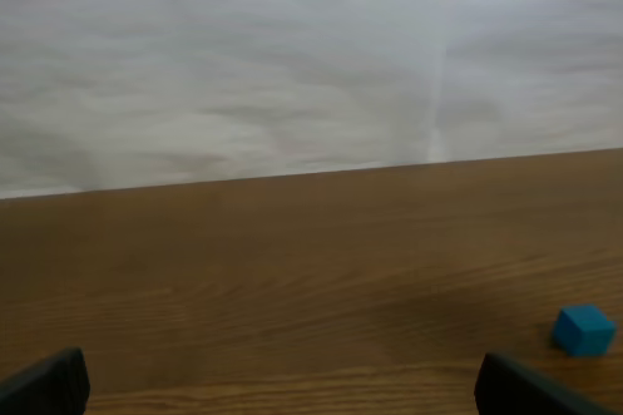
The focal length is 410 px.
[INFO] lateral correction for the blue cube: right
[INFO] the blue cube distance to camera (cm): 29.4
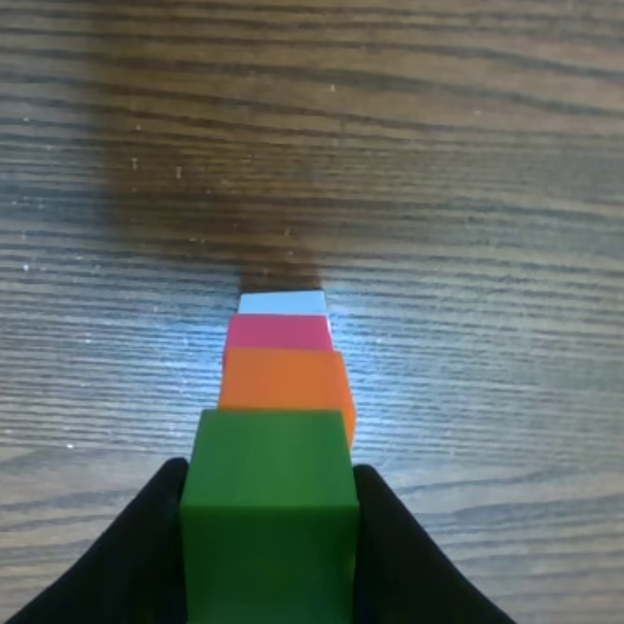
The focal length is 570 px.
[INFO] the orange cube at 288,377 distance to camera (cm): 11.2
